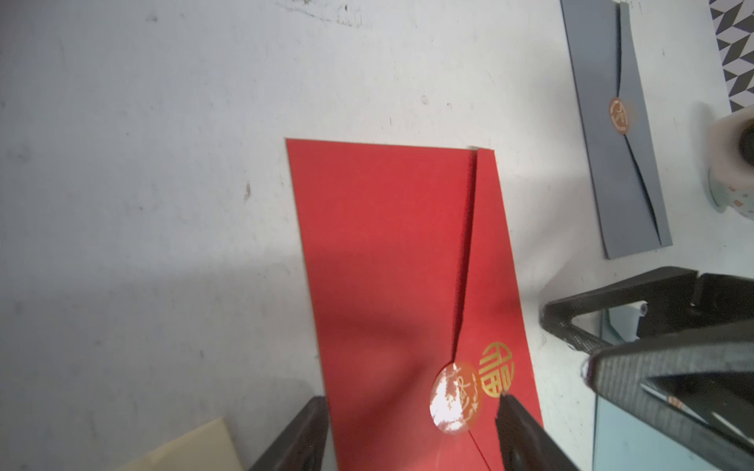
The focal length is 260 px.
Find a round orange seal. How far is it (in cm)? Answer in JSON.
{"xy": [619, 115], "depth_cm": 23.0}
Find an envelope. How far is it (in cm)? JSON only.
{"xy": [407, 242], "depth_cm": 12.6}
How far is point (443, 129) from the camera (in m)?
0.143
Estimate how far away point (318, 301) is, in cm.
10.5
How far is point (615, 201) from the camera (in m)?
0.214
